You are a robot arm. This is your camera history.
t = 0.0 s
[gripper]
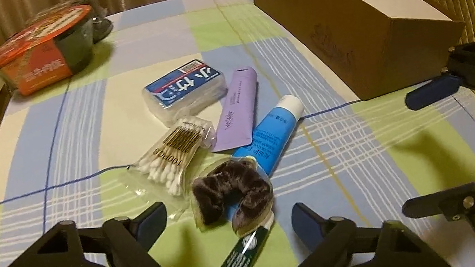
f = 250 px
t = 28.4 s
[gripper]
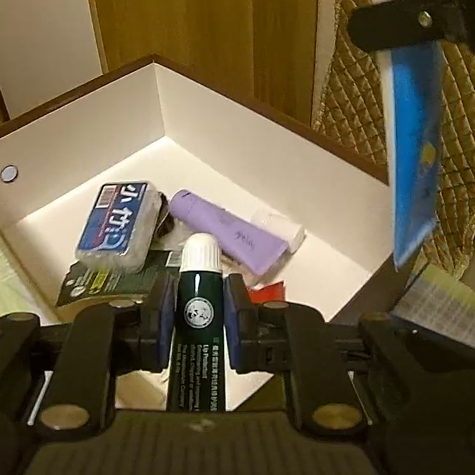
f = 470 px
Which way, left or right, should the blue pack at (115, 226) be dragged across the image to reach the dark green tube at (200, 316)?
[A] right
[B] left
[A]
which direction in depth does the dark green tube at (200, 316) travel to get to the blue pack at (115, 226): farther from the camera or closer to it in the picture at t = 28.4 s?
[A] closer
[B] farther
[B]
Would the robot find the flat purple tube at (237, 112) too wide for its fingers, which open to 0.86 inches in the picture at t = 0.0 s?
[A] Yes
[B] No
[A]
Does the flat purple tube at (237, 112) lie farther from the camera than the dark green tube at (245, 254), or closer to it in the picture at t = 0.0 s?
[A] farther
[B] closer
[A]
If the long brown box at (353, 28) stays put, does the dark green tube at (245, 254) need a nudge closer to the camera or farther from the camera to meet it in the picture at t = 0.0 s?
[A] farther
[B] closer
[A]
